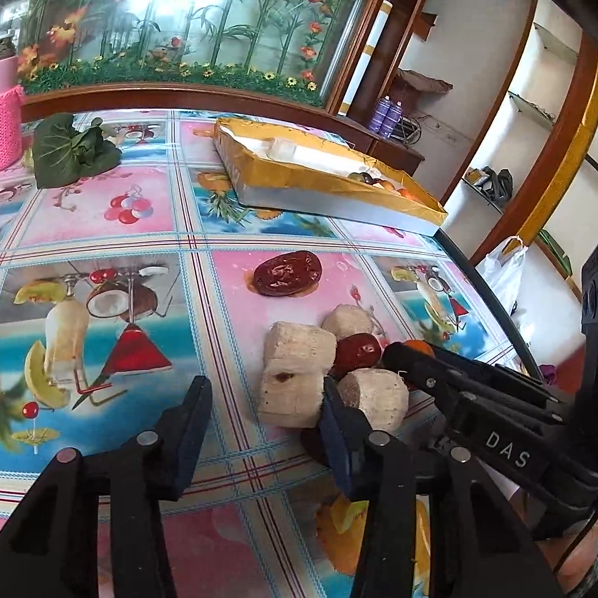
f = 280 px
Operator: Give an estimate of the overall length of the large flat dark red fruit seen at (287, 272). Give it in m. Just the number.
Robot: 0.046
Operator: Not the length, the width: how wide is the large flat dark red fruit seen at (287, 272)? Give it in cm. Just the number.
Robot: 2.7
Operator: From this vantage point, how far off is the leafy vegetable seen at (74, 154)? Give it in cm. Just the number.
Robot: 20.2
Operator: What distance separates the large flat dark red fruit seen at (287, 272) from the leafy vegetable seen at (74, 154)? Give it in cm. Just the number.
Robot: 24.4
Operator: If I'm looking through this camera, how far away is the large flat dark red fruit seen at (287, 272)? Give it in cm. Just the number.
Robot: 16.7
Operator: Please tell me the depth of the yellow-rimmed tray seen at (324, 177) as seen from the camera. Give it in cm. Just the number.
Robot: 22.5
